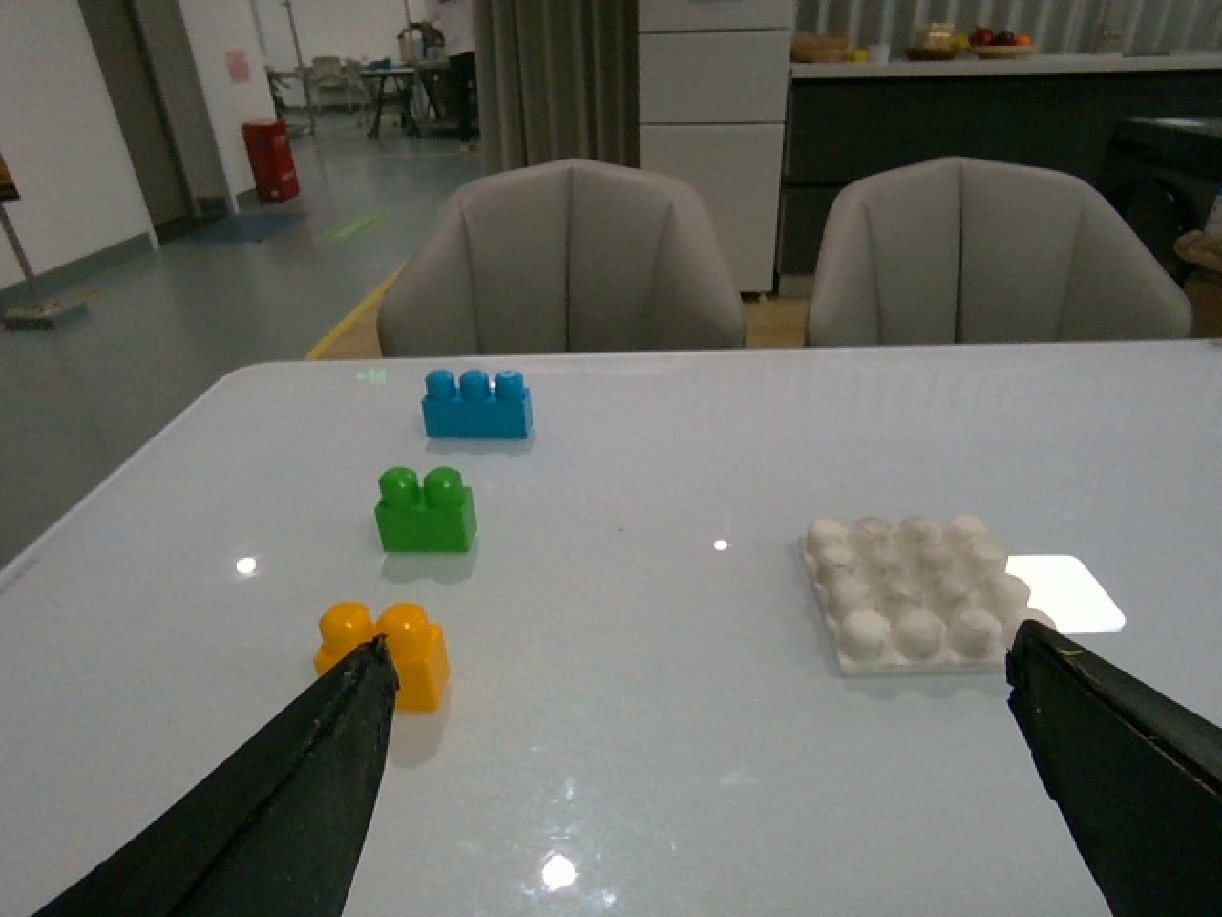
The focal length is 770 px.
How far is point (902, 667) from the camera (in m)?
0.447
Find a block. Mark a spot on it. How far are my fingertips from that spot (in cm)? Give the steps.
Where the fingertips would meet: at (677, 629), depth ≈ 10.2 cm
Block: at (478, 409), depth ≈ 70.6 cm
Ahead = object depth − fingertip depth = 70.6 − 10.2 = 60.4 cm
Right of the fingertips ≈ -13.1 cm
Down from the fingertips ≈ -7.6 cm
Distance = √(ahead² + right² + down²) = √(60.4² + (-13.1)² + (-7.6)²) = 62.3 cm
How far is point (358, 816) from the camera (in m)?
0.089
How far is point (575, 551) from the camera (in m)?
0.562
